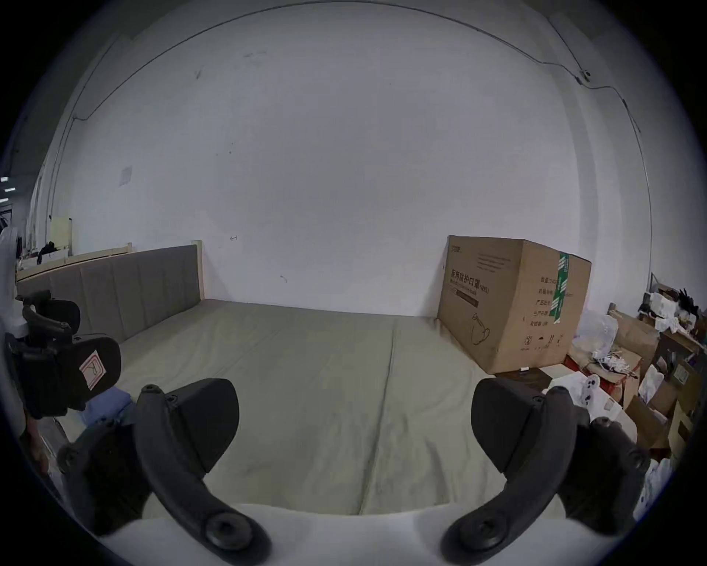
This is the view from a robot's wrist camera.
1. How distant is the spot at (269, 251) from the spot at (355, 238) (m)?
Approximately 0.496 meters.
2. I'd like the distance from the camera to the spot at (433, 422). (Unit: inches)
Close to 16.9 inches.
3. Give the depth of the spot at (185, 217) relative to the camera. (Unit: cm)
It's 105.9 centimeters away.
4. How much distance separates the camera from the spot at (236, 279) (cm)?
Depth: 115.8 centimeters.
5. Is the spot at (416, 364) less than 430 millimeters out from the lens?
No.
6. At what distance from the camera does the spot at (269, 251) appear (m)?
Maybe 1.126 meters.
